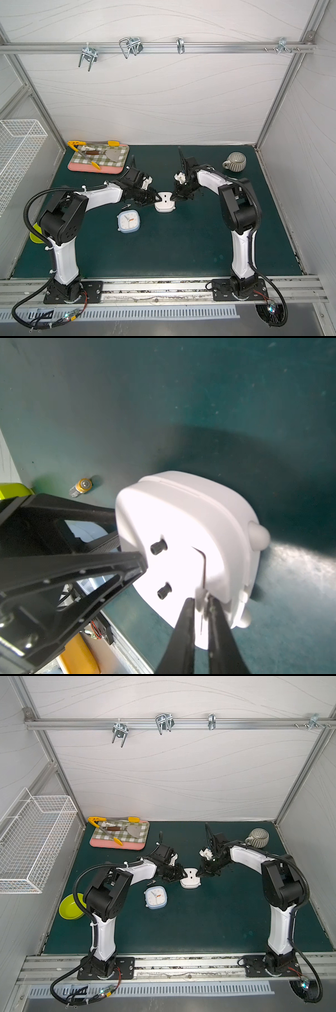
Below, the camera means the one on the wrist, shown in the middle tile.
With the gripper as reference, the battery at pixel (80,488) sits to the left.
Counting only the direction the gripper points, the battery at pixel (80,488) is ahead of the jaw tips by 15 centimetres.
